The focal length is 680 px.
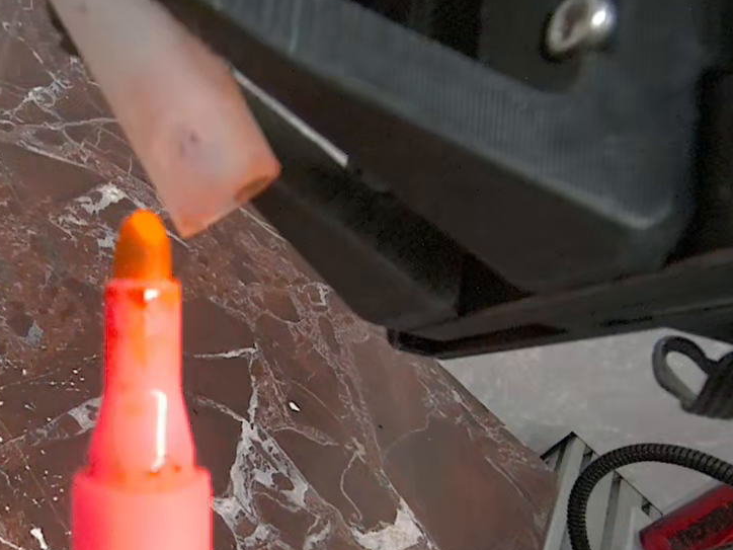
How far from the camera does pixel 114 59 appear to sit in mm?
88

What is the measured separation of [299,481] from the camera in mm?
394

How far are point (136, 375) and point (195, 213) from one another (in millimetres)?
31

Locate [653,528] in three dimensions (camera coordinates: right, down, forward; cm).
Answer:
(21.4, 19.2, 61.4)

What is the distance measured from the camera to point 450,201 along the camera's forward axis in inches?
3.80

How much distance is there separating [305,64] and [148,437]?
0.152 ft

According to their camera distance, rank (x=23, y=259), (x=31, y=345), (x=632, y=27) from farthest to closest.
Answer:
(x=23, y=259) > (x=31, y=345) > (x=632, y=27)

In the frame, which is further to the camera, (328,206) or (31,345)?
(31,345)

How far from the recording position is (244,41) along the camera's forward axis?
0.086m

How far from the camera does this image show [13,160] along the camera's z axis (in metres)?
0.434

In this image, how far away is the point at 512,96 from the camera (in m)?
0.092

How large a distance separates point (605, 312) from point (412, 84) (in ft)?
0.146

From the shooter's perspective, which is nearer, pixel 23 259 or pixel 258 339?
pixel 23 259

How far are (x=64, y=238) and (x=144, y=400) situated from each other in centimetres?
38.7

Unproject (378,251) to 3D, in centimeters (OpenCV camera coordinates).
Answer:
(0.0, -0.3, 11.5)

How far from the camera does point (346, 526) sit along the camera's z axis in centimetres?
39.3

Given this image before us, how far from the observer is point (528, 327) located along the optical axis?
13.4 centimetres

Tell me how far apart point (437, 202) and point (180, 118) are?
34 mm

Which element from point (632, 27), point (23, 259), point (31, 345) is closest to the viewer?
point (632, 27)

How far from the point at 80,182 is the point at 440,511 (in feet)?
1.064

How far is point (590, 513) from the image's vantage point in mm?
592

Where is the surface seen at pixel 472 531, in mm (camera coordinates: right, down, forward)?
(65, 159, 474)
